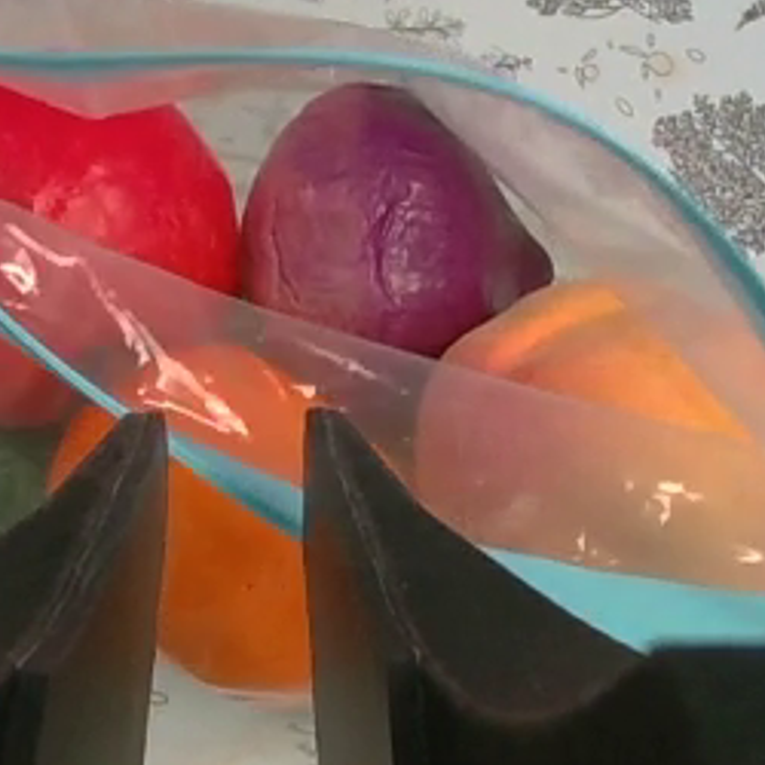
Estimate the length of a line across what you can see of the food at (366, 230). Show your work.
Real size ≈ 5.8 cm
Opposite edges: (291, 122), (445, 344)
Size in pixels = √((445 - 291)² + (344 - 122)²) = 270 px
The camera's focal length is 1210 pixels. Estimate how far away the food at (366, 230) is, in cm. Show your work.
Depth = focal length × real size / size in pixels = 1210 × 5.8 / 270 = 26.0 cm
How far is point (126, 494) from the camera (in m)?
0.11
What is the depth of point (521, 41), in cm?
41.1
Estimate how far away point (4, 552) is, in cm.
9.8
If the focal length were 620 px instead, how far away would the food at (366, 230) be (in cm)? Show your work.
Depth = focal length × real size / size in pixels = 620 × 5.8 / 270 = 13.3 cm
